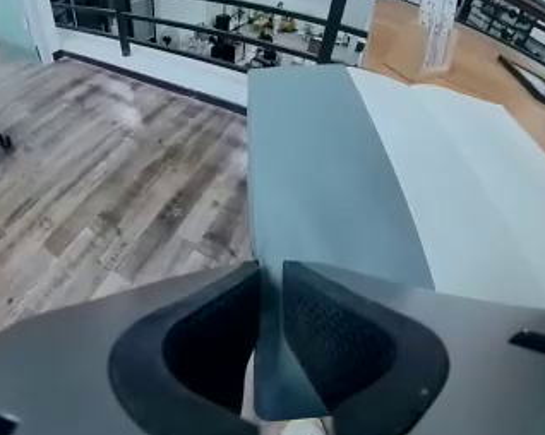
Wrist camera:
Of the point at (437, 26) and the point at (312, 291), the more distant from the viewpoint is the point at (437, 26).
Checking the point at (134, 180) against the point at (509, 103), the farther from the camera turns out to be the point at (134, 180).
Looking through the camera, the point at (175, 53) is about 143.2 centimetres away.
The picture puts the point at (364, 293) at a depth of 9.0 centimetres.
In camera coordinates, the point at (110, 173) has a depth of 102.2 centimetres.
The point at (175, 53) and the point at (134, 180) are 102.0 centimetres apart.
